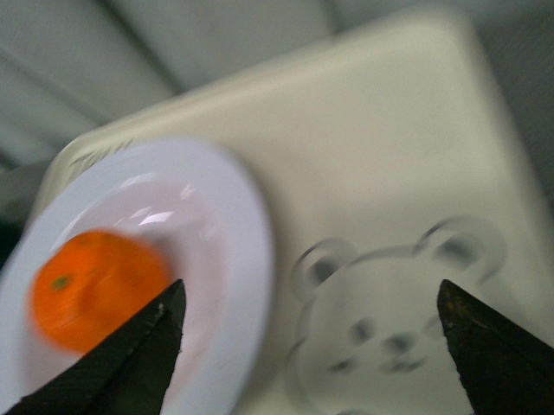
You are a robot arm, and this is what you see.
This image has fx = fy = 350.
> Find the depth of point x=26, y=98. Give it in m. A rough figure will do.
around 0.28m
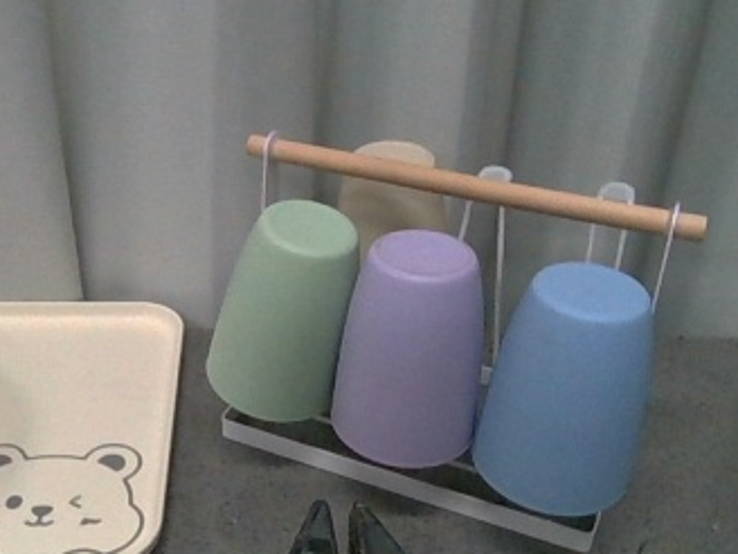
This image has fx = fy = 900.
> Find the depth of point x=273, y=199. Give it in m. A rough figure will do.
around 0.59m
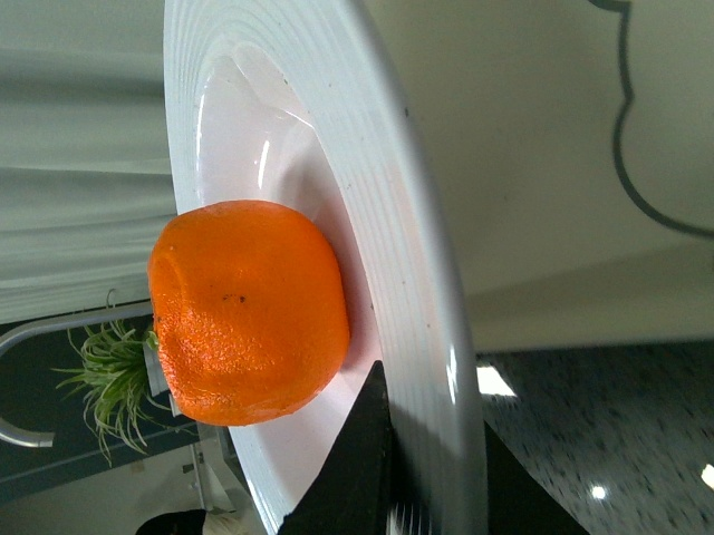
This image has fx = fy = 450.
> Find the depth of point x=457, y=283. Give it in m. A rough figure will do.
around 0.06m
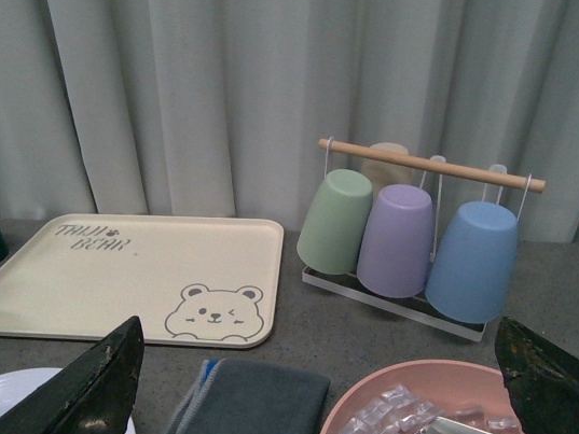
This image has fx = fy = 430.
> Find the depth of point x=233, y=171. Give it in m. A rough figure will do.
around 0.67m
